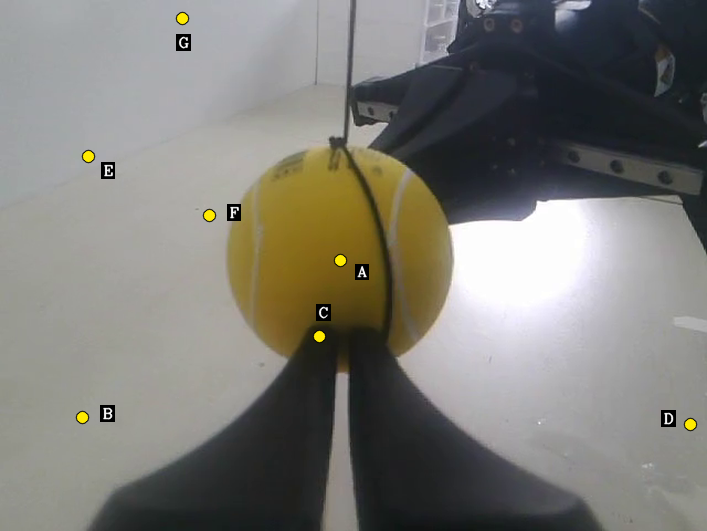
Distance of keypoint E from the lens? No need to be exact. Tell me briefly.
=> 0.64 meters.
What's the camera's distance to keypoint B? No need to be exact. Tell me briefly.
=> The depth is 0.33 meters.
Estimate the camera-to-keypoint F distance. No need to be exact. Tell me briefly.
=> It's about 0.57 meters away.
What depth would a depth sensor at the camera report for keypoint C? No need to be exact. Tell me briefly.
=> Roughly 0.11 meters.
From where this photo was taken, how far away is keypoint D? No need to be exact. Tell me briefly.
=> Around 0.34 meters.
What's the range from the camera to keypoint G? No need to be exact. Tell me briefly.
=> It's 0.72 meters away.
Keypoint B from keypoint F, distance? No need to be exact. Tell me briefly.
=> 0.28 meters or so.
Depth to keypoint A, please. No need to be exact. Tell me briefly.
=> About 0.13 meters.
